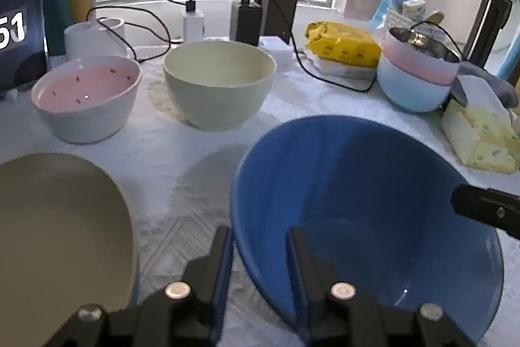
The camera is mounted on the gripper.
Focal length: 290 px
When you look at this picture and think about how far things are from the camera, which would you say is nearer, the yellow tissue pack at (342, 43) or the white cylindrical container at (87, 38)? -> white cylindrical container
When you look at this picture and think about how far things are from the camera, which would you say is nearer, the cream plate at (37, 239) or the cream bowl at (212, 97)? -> cream plate
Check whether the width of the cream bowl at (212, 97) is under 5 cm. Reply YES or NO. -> NO
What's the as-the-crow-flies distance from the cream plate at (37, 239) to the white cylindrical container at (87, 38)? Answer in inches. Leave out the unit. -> 11.0
